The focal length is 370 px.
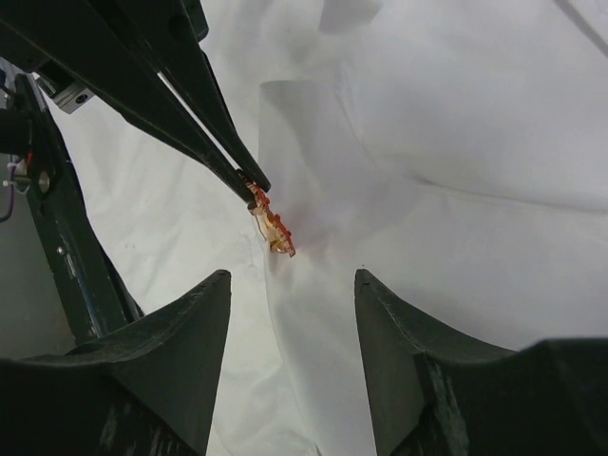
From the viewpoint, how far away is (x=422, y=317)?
94mm

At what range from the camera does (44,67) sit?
6.14 inches

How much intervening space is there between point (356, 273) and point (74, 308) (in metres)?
0.438

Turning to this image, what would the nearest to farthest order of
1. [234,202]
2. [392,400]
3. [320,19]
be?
[392,400] < [320,19] < [234,202]

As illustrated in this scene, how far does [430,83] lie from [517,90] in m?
0.044

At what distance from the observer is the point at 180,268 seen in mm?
328

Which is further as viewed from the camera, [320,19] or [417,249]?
[320,19]

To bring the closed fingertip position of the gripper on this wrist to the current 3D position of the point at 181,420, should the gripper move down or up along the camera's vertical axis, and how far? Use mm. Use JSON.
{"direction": "down", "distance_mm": 27}

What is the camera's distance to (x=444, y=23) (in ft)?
0.714

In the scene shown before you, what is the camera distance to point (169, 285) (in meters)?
0.331

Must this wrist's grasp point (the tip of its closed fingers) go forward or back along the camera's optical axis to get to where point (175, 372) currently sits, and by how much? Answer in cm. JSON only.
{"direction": "back", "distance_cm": 6.2}

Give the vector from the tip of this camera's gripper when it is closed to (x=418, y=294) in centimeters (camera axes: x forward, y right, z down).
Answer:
(6.6, 7.1, 1.8)

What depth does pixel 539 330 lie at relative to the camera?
0.188 metres

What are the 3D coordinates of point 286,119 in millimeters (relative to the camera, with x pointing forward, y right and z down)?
(265, -14, -79)

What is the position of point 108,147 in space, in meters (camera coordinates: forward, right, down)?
(0.390, -0.208, -0.087)

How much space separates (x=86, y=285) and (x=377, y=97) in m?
0.437

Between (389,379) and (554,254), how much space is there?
14.4 centimetres

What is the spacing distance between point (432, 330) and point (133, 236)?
13.22 inches

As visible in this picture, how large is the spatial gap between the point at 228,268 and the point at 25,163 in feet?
1.488

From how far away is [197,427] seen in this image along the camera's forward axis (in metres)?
0.103

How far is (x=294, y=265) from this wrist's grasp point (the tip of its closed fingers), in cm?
11.6

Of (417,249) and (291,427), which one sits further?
(291,427)

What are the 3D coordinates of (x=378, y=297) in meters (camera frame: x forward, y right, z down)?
(0.109, 0.021, 0.020)

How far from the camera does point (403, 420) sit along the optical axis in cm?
7.5

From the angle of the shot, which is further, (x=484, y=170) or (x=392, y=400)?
(x=484, y=170)

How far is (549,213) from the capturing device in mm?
183

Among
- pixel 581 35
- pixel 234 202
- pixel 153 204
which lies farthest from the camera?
pixel 153 204
